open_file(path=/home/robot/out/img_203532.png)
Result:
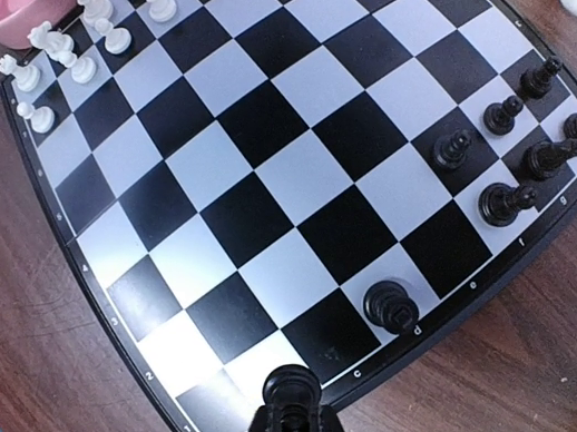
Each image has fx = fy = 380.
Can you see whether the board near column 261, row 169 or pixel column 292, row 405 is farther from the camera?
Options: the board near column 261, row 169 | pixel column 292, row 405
the board near column 261, row 169
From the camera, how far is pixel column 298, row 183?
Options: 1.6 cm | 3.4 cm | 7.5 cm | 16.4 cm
16.4 cm
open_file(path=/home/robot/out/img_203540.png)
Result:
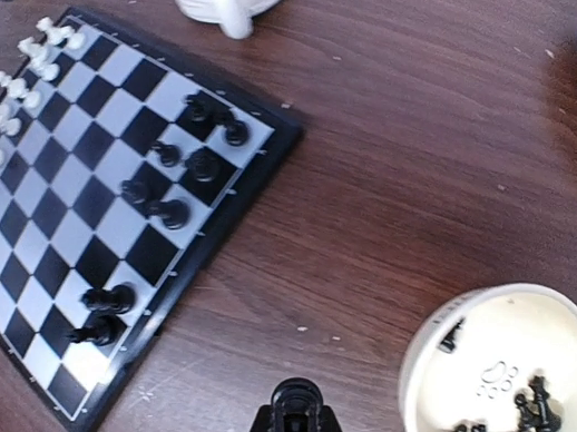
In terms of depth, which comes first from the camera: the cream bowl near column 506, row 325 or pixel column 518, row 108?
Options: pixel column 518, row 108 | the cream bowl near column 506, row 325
the cream bowl near column 506, row 325
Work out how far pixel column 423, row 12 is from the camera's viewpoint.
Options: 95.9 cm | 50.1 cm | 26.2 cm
26.2 cm
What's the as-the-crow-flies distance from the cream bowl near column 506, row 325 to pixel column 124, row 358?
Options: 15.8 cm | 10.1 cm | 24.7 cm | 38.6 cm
24.7 cm
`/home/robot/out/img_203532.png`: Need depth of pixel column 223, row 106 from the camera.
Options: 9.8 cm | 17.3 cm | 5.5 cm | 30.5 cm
17.3 cm
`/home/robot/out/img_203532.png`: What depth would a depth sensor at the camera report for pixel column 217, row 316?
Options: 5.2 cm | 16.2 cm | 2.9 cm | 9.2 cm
16.2 cm
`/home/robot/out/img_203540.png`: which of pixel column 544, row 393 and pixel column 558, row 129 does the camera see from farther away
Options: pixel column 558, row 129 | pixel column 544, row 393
pixel column 558, row 129
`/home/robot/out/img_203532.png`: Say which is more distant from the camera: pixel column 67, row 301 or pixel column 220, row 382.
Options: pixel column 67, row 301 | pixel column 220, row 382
pixel column 67, row 301
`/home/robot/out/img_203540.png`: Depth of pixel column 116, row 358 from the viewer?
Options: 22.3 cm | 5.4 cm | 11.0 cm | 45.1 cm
22.3 cm
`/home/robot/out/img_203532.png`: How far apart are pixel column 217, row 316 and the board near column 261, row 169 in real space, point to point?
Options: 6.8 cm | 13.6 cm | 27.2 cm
6.8 cm
